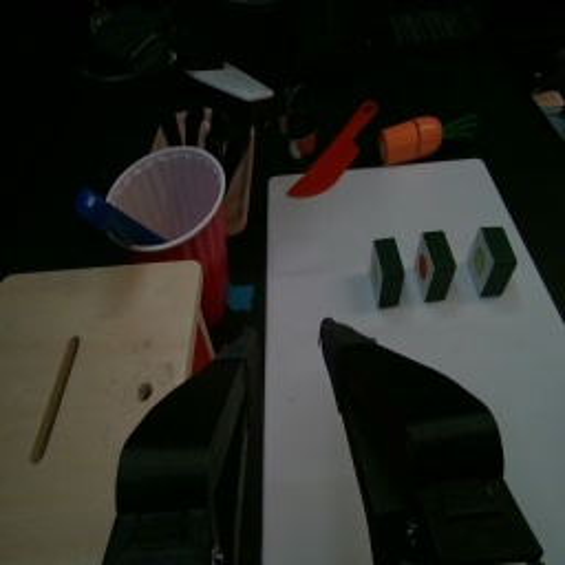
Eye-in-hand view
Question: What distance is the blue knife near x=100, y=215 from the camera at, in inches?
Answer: roughly 7.7 inches

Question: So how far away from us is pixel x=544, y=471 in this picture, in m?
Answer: roughly 0.230 meters

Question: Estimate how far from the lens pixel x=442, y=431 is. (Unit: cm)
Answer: roughly 7.2 centimeters

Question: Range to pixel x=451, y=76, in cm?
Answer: roughly 51.9 centimeters

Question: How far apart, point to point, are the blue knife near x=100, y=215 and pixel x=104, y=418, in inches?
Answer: roughly 3.4 inches

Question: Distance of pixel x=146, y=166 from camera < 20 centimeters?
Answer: nope

